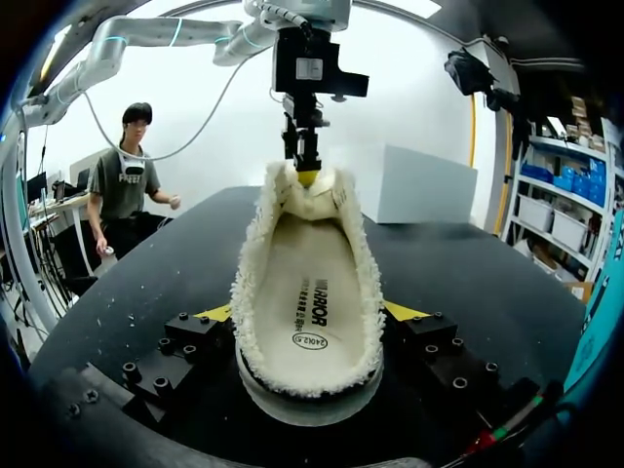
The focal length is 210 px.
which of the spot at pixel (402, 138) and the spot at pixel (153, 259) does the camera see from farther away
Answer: The spot at pixel (402, 138)
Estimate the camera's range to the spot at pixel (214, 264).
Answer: 19.9 cm
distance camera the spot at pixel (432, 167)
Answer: 34.1 cm
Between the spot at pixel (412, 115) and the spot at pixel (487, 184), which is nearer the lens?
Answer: The spot at pixel (412, 115)
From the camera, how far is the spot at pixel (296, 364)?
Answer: 7.0 cm
